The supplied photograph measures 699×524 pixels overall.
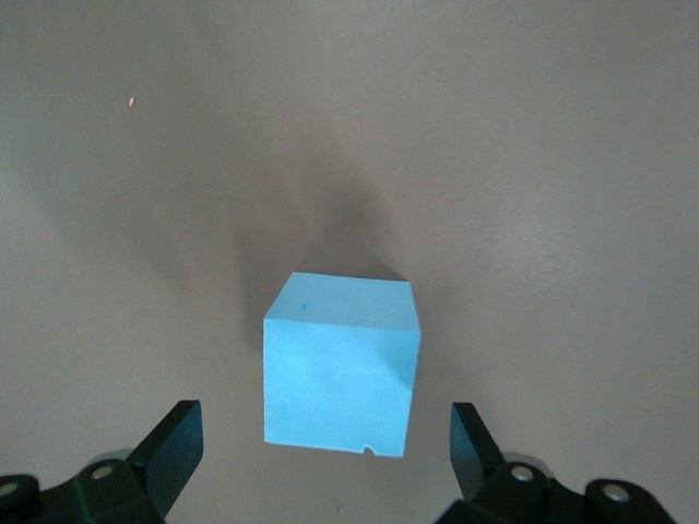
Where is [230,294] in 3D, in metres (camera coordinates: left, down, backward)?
(0.065, 0.015, -0.225)

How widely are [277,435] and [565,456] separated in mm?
173

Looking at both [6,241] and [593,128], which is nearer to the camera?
[593,128]

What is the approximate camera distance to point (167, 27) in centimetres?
18.8

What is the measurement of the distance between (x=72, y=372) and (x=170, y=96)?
0.170 metres

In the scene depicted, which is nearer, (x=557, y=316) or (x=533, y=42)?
(x=533, y=42)

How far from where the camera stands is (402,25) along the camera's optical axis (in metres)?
0.182

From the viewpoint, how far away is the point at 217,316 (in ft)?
0.753

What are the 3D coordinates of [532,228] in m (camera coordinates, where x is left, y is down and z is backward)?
(-0.087, -0.018, -0.205)

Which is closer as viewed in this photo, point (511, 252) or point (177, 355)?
point (511, 252)

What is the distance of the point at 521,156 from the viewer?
0.641 ft

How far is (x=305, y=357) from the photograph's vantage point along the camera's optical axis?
6.50 inches

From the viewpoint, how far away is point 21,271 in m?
0.228

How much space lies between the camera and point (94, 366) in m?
0.244

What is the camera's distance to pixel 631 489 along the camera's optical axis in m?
0.094

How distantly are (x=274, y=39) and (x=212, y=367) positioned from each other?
0.172m

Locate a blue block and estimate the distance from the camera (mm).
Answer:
(341, 366), 166 mm

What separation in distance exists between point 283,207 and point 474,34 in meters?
0.116
